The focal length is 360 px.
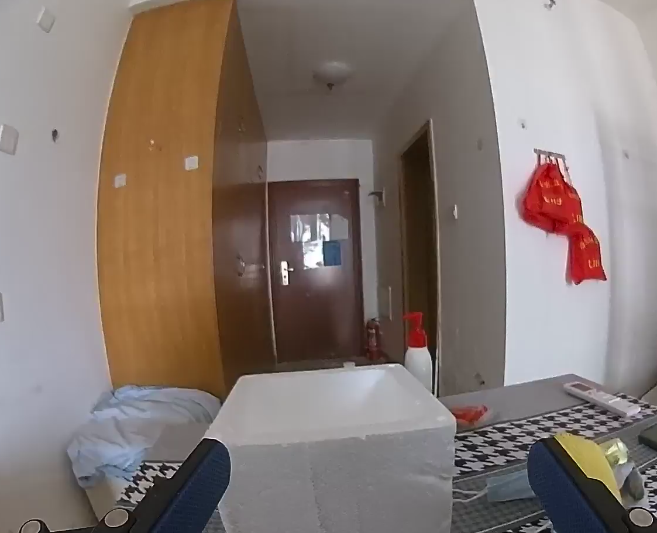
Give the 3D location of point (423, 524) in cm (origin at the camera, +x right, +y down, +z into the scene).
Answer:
(6.7, 19.1, 21.1)

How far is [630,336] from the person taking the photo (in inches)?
59.72

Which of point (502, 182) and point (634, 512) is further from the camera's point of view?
point (502, 182)

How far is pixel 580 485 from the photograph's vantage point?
60mm

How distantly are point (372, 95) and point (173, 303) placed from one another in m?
2.47

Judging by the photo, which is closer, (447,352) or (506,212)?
(506,212)

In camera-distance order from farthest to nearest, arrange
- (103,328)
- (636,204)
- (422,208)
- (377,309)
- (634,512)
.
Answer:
(377,309)
(422,208)
(636,204)
(103,328)
(634,512)

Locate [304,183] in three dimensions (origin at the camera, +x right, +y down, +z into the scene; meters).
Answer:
(-0.283, -0.941, 4.014)

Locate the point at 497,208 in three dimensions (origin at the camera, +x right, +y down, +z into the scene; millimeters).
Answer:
(754, -291, 1508)

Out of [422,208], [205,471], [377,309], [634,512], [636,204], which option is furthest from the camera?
[377,309]

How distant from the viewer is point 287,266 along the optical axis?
3.98 metres

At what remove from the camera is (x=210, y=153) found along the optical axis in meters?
1.46

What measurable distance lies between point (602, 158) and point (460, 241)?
3.263 ft

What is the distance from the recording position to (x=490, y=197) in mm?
1570

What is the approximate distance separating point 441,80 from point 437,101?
0.513 ft

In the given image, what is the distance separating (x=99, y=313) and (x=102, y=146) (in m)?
0.78

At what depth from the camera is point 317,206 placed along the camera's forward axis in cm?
402.1

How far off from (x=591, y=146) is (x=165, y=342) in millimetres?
2334

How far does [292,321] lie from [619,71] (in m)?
3.86

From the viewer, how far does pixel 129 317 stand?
1422 millimetres

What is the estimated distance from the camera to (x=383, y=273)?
3.76 m

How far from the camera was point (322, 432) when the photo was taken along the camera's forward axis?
0.704 ft
